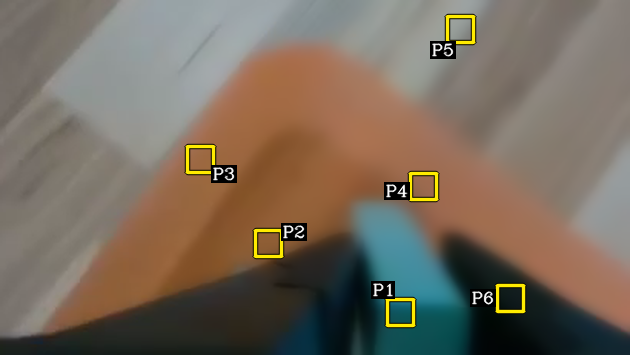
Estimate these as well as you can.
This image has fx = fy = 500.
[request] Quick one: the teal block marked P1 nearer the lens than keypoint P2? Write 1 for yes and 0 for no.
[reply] 1
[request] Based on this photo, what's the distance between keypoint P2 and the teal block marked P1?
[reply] about 112 mm
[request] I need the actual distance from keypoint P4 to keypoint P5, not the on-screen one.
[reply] about 62 mm
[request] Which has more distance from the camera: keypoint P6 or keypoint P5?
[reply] keypoint P5
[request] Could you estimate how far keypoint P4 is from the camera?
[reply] about 185 mm
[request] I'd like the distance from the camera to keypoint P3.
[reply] about 179 mm
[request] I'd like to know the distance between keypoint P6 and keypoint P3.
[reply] about 130 mm
